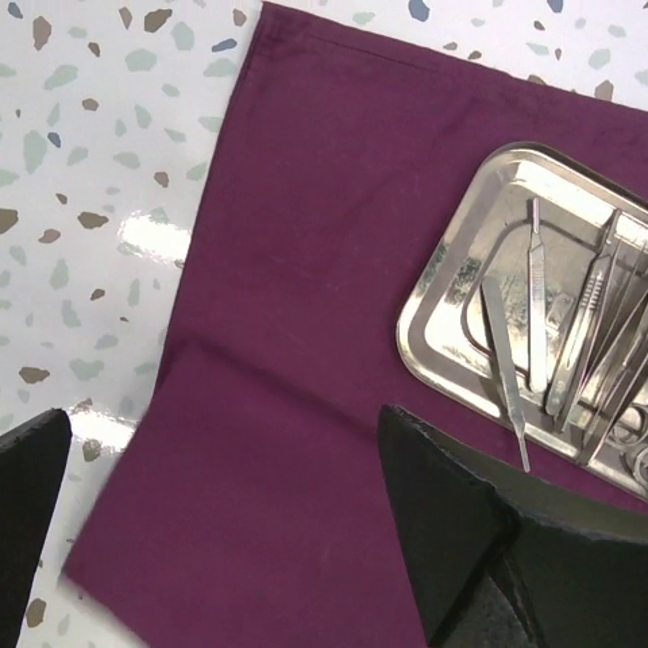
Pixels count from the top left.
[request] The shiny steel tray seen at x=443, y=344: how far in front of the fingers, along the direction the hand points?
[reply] About 135 mm, forward only.
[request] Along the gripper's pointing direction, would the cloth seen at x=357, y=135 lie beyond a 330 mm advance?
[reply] no
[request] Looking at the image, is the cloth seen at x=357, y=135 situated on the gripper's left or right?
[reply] Looks like right.
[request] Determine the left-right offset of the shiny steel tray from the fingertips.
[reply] About 131 mm right, I think.
